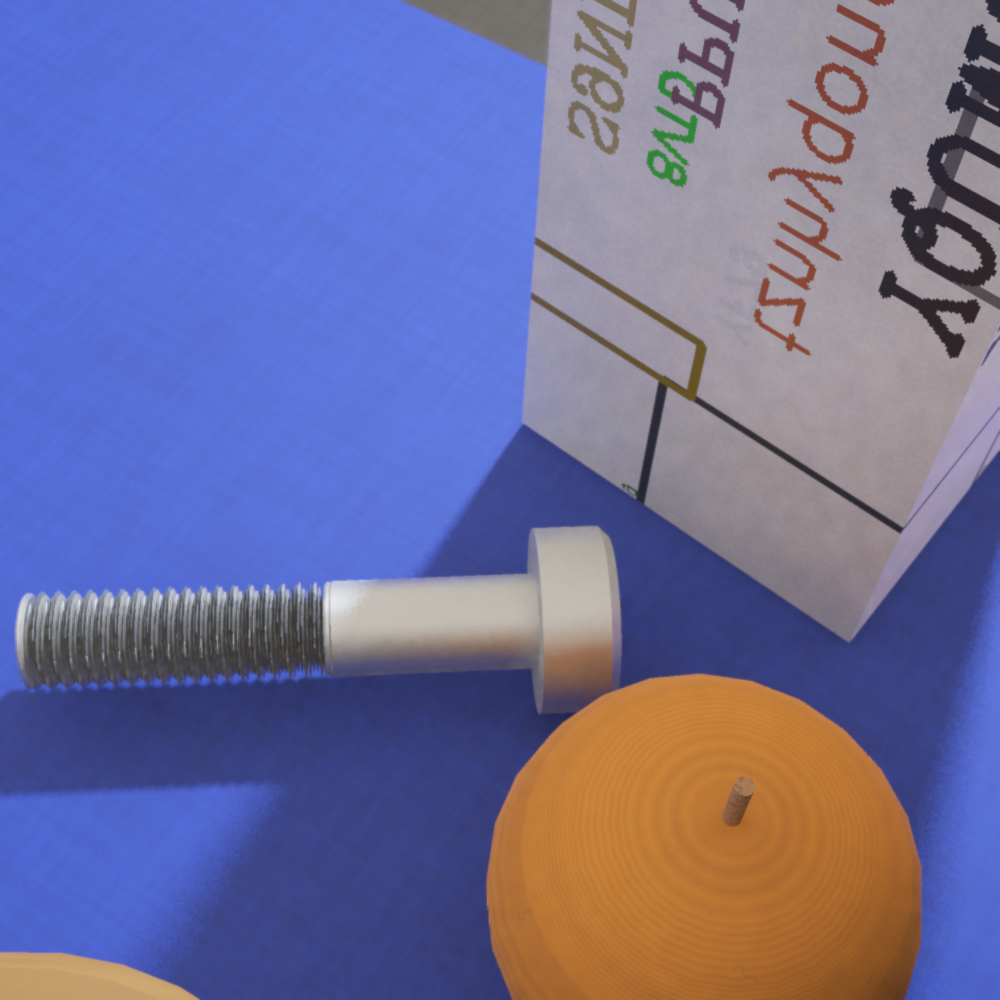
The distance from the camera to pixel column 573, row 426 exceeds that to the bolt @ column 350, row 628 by 37mm.
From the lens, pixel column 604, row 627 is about 243mm away.
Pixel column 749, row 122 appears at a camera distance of 204mm.
